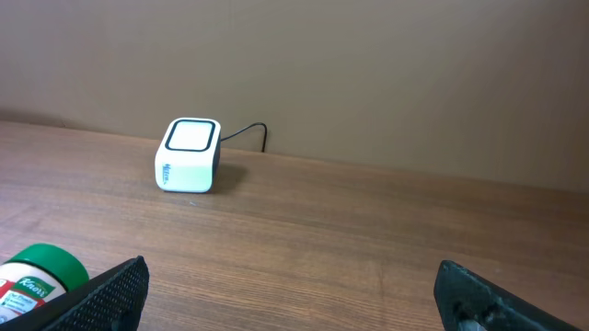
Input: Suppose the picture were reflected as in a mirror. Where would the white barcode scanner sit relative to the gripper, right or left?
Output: right
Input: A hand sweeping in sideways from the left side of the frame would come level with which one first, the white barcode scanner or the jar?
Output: the jar
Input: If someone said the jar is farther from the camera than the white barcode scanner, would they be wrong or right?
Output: wrong
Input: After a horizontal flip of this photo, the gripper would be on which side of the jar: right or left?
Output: left
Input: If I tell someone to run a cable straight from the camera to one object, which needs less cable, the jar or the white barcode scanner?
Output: the jar
